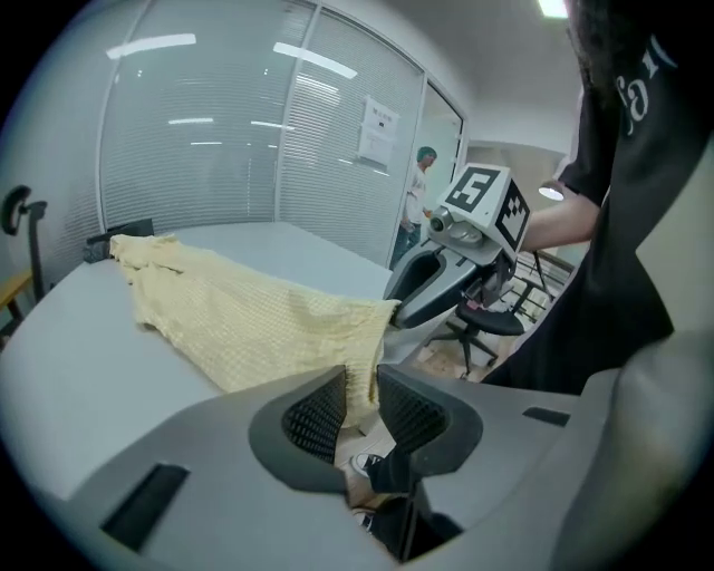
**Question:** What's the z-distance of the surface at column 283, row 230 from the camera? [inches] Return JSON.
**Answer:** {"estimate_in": 28.5}

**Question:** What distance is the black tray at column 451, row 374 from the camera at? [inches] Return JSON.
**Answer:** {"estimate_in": null}

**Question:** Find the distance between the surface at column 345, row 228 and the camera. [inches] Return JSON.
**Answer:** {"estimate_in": 49.9}

